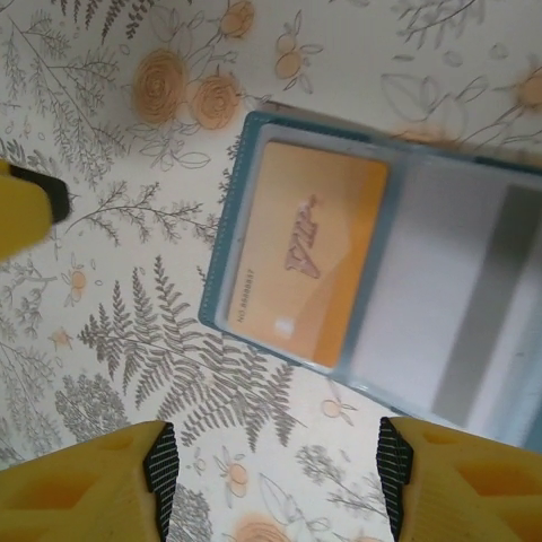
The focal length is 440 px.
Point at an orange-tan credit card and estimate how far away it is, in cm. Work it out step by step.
Pixel: (317, 198)
Opposite edges: (275, 349), (329, 152)
Span in pixels = √((329 - 275)² + (349 - 152)²) = 204 px
Physical span ≈ 8.6 cm
Distance from the camera = focal length · physical span / span in pixels = 440 · 8.6 / 204 = 18.5 cm
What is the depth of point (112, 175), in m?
0.260
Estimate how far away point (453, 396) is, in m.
0.160
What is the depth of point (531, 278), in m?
0.146
